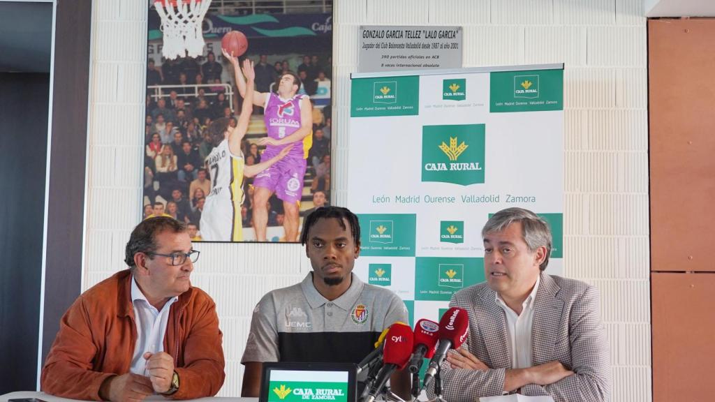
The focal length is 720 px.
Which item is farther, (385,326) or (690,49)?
(690,49)

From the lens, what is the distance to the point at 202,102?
4.25 meters

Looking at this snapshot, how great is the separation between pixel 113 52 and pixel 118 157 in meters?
0.64

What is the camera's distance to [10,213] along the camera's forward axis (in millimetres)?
5008

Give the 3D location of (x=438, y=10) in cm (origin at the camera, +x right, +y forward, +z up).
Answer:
(48, 426, 113)

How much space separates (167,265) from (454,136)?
6.18 ft

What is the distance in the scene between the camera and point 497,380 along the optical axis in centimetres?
233

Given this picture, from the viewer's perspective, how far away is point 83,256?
13.9 ft

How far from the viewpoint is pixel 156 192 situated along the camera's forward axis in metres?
4.22

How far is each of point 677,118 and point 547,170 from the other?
1.00 m

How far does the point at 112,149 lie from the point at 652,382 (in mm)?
3383

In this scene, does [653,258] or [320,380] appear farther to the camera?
[653,258]

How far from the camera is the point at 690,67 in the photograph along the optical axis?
4.14m

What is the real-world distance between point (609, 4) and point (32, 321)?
431cm

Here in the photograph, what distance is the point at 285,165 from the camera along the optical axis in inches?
165

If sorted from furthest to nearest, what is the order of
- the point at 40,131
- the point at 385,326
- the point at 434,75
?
1. the point at 40,131
2. the point at 434,75
3. the point at 385,326

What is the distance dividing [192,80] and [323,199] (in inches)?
41.5

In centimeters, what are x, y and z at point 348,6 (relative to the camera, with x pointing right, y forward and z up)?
(-5, 428, 115)

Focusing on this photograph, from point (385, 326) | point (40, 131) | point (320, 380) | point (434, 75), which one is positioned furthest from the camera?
point (40, 131)

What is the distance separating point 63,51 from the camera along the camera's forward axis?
4316mm

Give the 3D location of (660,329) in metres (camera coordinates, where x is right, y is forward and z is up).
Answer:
(1.69, 4.02, -0.72)

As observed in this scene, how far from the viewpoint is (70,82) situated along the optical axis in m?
4.30

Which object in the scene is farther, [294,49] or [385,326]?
[294,49]
